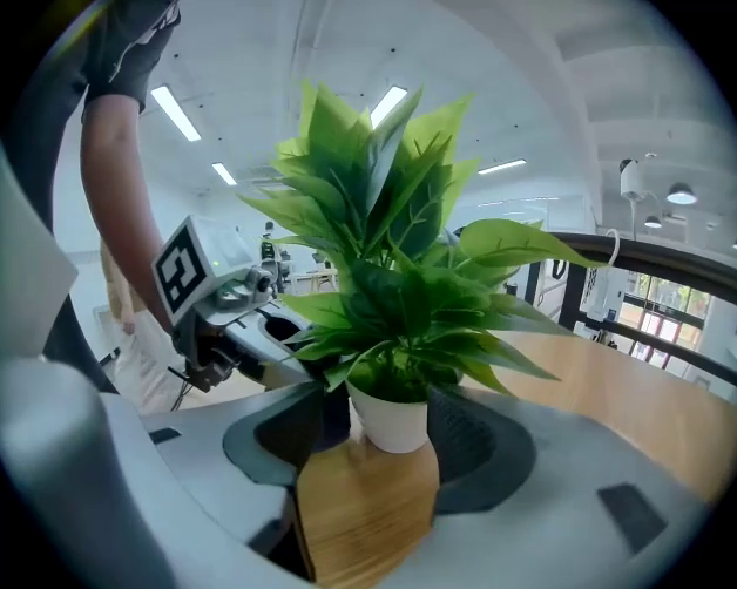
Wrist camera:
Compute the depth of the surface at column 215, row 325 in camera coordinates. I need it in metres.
roughly 0.121 metres
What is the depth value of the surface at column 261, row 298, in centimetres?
roughly 18.6 centimetres
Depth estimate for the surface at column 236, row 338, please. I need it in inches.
roughly 5.1 inches
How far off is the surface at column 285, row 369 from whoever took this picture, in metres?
roughly 0.133 metres
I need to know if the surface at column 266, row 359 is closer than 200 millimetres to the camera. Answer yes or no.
yes
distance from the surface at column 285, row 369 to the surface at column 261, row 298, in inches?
roughly 3.8 inches
